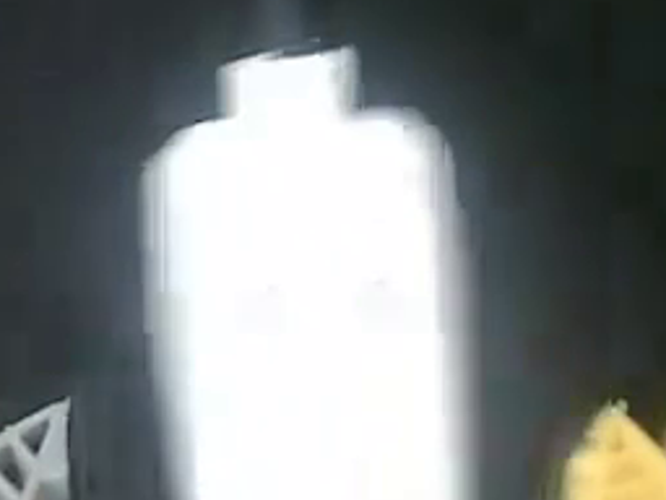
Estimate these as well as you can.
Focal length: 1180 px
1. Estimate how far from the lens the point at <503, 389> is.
Approximately 16.0 centimetres.
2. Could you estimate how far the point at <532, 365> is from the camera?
Looks like 16.0 centimetres.
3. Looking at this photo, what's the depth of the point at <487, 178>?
Looks like 15.1 centimetres.
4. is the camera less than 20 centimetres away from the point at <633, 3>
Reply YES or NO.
YES
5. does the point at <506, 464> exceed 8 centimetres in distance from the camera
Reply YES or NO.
YES
